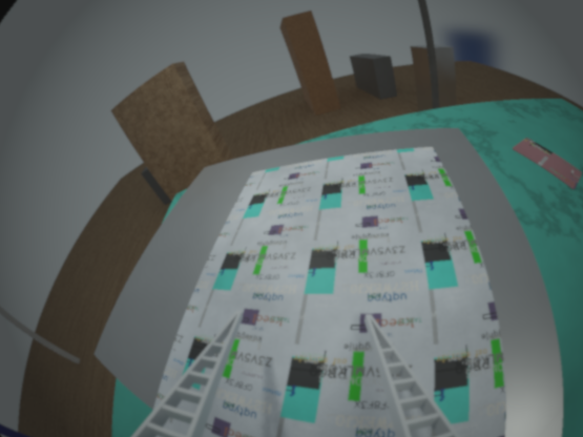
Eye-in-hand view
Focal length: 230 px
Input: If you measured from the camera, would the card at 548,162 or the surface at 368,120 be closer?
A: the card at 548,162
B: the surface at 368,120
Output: A: the card at 548,162
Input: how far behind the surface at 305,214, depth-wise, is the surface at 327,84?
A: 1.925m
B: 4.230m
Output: A: 1.925m
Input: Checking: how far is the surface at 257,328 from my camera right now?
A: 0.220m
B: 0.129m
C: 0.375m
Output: B: 0.129m
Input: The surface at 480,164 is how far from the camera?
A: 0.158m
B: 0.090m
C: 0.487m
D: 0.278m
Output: A: 0.158m
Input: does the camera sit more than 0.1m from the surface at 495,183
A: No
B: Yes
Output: B: Yes
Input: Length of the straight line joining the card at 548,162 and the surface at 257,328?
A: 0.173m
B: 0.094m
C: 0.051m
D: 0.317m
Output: D: 0.317m
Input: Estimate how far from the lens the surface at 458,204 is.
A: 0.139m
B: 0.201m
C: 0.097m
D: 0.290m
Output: A: 0.139m
